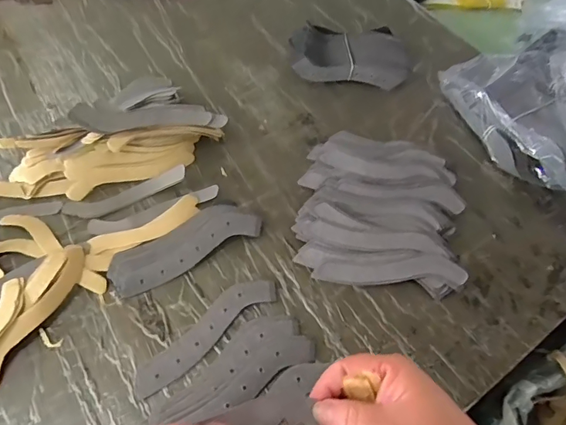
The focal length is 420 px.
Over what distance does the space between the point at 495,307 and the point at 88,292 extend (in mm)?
423

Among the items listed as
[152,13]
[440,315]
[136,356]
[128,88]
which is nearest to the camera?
[136,356]

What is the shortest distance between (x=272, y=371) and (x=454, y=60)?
53.6cm

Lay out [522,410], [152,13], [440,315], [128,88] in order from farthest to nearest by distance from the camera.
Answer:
[152,13] → [128,88] → [522,410] → [440,315]

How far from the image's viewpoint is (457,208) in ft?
1.637

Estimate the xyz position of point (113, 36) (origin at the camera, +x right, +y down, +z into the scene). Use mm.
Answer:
(-264, -273, 652)

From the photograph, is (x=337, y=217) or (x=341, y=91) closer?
(x=337, y=217)

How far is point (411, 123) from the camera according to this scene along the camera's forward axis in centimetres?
59.8

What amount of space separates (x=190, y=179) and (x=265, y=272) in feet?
0.509

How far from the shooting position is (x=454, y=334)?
42.9cm

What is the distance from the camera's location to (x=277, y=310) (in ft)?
1.412

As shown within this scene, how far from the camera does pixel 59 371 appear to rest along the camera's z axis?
15.10 inches

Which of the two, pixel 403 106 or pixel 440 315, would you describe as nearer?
pixel 440 315

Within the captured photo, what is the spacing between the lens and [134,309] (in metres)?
0.421

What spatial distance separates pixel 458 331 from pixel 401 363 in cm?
17.0

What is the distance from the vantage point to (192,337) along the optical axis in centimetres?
40.4

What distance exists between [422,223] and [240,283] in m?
0.219

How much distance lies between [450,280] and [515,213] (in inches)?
5.67

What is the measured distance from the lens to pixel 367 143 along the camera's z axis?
53.8 cm

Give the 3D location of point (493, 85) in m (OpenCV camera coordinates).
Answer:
(0.288, -0.173, 0.578)

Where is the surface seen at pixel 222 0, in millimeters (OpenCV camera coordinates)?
(-105, -369, 732)

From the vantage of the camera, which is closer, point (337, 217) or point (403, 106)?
point (337, 217)

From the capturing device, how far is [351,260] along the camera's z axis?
1.504 ft
